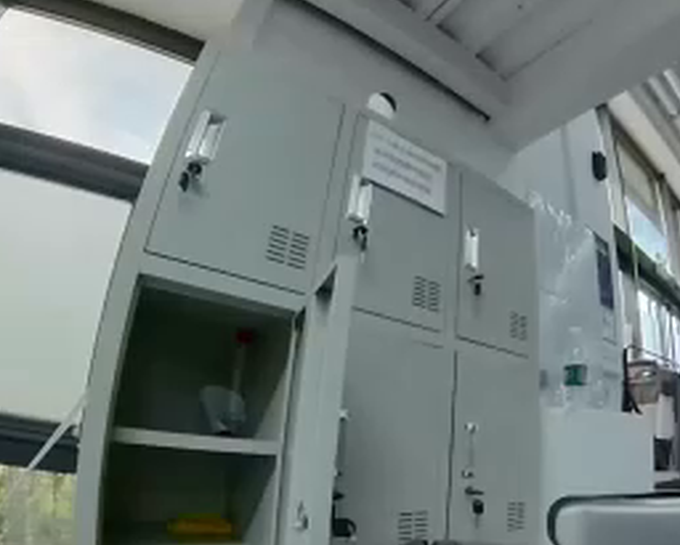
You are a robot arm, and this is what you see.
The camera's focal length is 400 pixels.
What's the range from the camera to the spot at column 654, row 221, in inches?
About 157.8 in
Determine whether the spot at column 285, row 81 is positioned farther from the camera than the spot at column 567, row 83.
Nope
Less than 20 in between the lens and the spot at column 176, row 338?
Nope
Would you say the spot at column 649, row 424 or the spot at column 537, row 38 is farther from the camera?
The spot at column 537, row 38
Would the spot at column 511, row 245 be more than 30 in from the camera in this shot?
Yep
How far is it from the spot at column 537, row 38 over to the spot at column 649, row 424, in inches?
About 66.8 in
